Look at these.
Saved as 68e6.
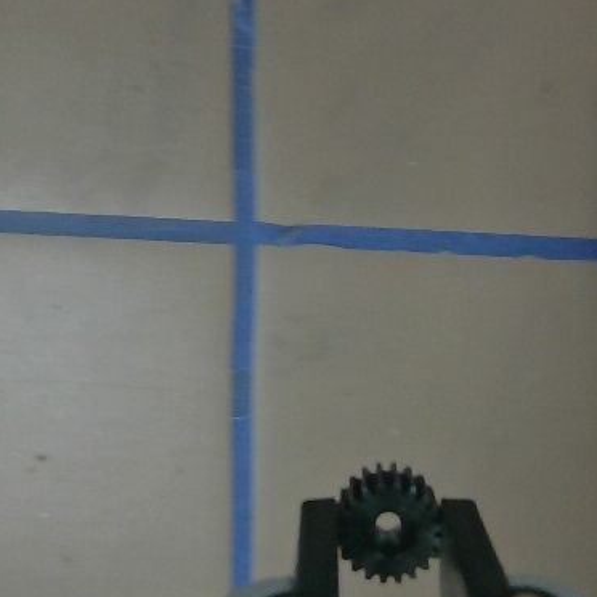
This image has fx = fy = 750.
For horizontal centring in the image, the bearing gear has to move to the left.
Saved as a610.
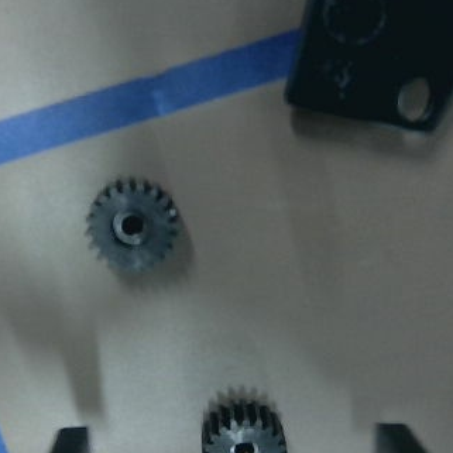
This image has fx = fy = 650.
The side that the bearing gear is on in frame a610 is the left.
